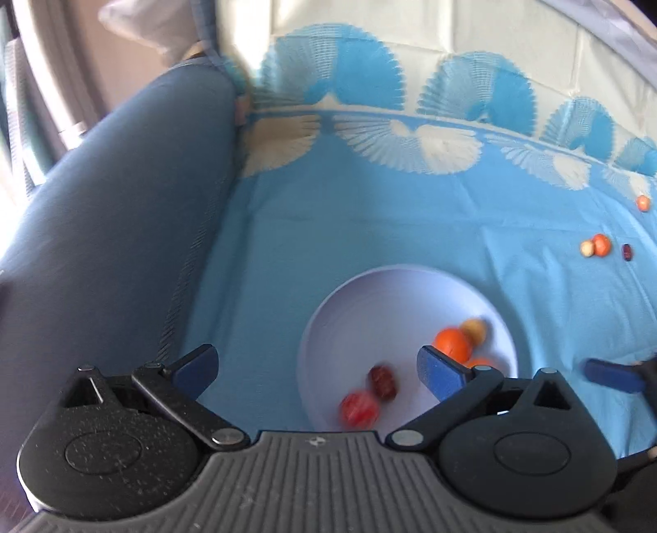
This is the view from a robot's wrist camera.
Relative to the camera, the point at [513, 229] sits at a depth of 13.9 in.
Weighing the point at [164, 96] against the point at [404, 373] for camera distance, the nearer is the point at [404, 373].
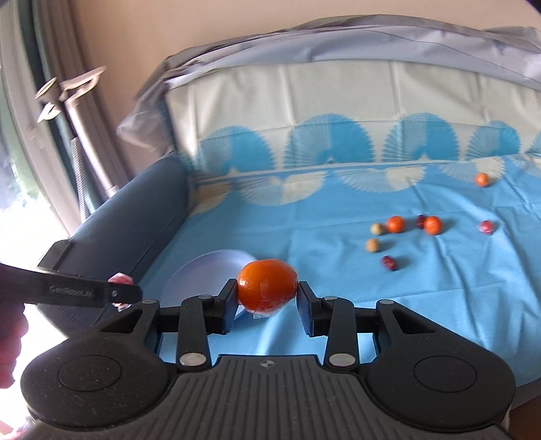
Relative to the camera, the point at [443, 89] sits at a depth of 20.8 in.
Weighing the point at [120, 251] against the point at [353, 320] for camera distance, the nearer is the point at [353, 320].
